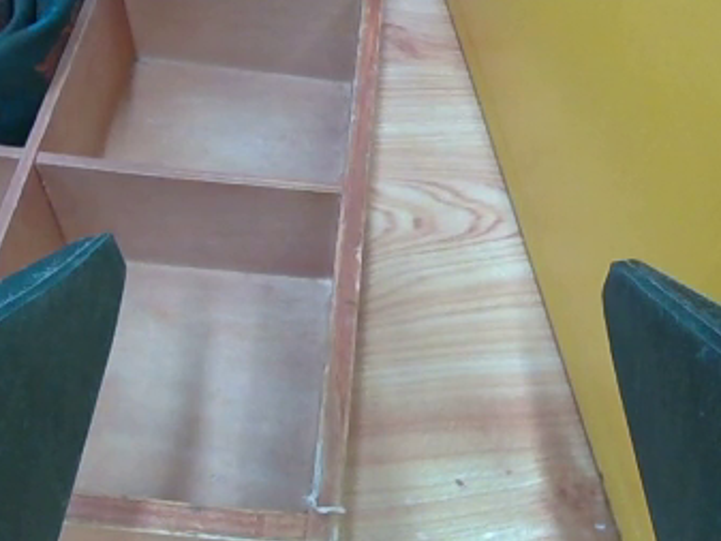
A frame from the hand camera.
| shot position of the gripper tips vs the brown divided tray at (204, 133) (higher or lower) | lower |
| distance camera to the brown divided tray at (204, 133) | 28.5 centimeters |
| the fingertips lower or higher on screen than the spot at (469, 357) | higher |
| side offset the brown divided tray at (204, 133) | left: 5.7 centimeters |
